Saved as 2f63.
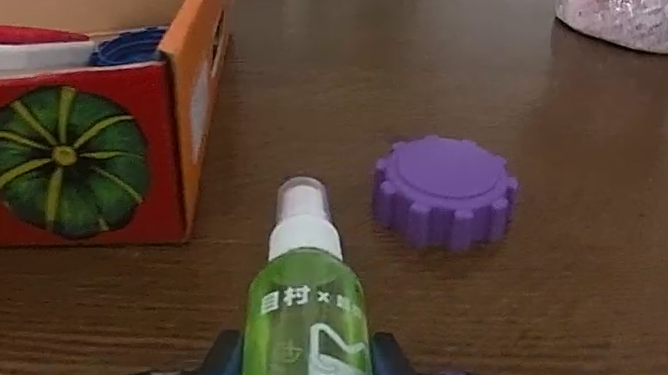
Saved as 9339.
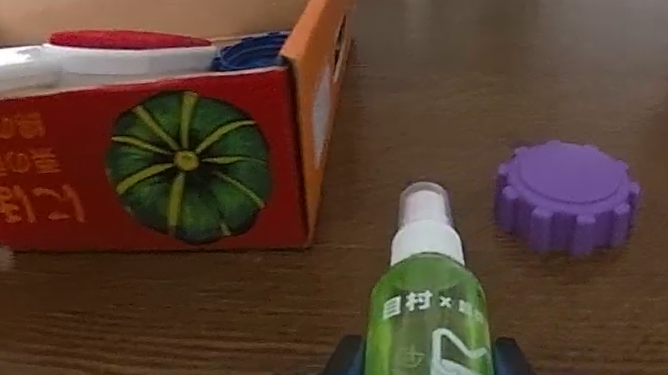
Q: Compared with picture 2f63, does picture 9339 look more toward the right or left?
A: left
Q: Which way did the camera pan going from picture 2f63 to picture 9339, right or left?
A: left
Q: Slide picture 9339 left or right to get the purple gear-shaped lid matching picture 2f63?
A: left
